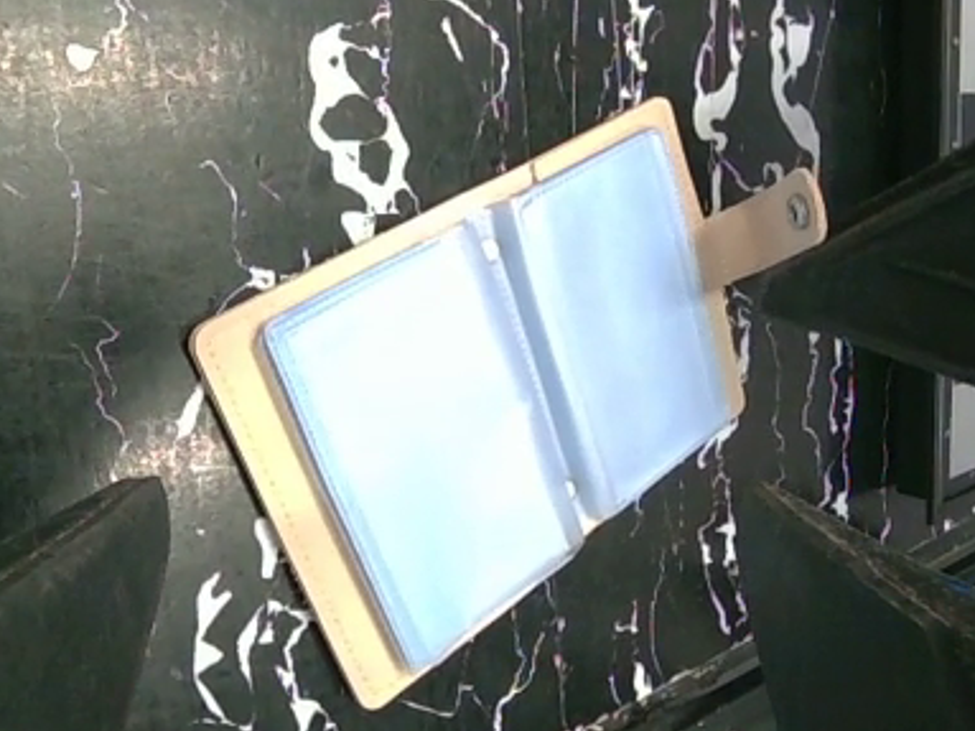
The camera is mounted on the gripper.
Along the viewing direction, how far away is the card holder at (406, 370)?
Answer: about 24cm
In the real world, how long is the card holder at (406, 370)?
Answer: about 10cm
